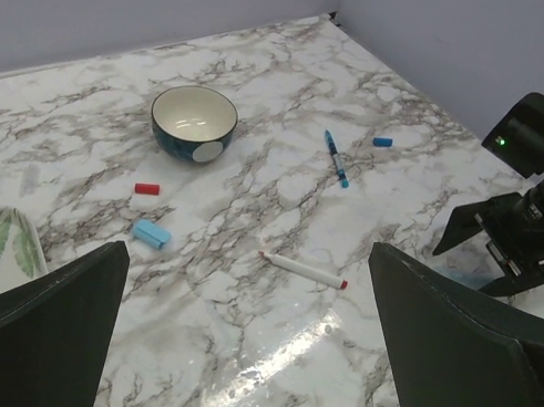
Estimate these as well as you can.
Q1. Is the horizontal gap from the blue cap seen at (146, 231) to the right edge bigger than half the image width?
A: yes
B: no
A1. A

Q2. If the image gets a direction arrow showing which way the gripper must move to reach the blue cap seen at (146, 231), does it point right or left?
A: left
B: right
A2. A

